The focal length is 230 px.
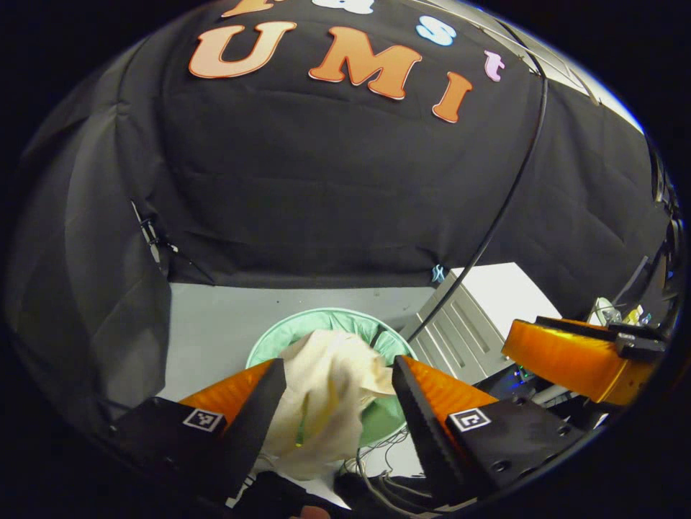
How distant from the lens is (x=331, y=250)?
1029mm

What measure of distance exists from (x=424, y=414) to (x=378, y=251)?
1.03 meters

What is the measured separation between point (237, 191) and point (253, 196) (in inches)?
2.46

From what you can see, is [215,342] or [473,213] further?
[473,213]

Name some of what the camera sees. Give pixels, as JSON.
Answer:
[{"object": "hamper", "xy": [282, 337]}]

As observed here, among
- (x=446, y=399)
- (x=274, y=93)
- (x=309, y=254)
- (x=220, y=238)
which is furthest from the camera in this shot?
(x=309, y=254)

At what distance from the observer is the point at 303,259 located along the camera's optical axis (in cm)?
103.6

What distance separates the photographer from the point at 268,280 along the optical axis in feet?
3.54

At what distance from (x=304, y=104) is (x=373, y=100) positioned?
22.1cm

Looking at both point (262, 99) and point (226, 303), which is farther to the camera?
point (226, 303)

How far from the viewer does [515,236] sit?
0.79m

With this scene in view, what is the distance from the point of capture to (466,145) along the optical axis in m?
0.69

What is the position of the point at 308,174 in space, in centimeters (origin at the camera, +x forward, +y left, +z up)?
(73.2, 12.5, 32.9)

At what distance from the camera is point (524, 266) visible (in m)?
0.85

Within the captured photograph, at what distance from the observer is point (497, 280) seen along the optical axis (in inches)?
29.17

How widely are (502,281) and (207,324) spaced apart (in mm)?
1218

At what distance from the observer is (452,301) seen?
0.70 metres

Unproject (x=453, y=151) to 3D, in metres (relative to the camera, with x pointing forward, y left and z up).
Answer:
(0.713, -0.409, 0.461)
